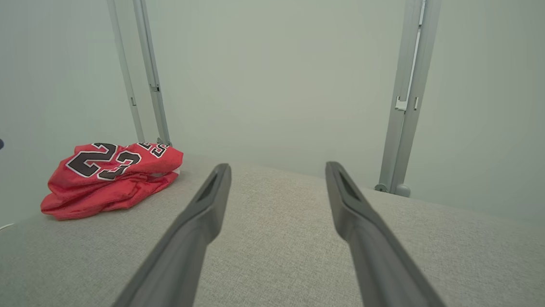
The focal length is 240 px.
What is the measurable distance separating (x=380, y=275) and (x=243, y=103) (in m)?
0.87

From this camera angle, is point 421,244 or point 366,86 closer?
point 421,244

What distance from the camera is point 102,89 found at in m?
0.90

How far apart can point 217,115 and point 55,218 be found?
652 millimetres

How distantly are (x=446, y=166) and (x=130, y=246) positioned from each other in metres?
0.75

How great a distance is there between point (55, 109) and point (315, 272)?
3.191 ft

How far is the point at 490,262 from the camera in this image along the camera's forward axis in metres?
0.28

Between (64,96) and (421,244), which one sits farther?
(64,96)

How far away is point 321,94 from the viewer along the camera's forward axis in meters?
0.74

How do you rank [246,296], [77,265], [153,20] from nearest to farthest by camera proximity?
[246,296], [77,265], [153,20]

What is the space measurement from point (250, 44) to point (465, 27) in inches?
23.02

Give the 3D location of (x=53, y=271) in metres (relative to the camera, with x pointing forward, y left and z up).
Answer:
(0.298, 0.286, -0.155)

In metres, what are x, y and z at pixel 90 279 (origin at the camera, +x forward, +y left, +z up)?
(0.284, 0.225, -0.155)

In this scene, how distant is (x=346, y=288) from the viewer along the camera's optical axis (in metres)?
0.26

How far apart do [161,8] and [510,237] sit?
1206 mm

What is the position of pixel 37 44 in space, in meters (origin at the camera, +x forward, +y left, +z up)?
(0.697, 0.733, 0.341)

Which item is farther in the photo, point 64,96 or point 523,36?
point 64,96

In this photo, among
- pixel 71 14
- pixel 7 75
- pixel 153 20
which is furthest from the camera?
pixel 153 20

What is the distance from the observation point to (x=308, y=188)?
0.47 metres

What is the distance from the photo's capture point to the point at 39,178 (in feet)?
2.52

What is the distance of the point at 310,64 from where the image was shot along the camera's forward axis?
0.72 metres

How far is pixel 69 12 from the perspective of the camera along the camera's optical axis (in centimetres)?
75.3

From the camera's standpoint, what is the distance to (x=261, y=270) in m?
0.28
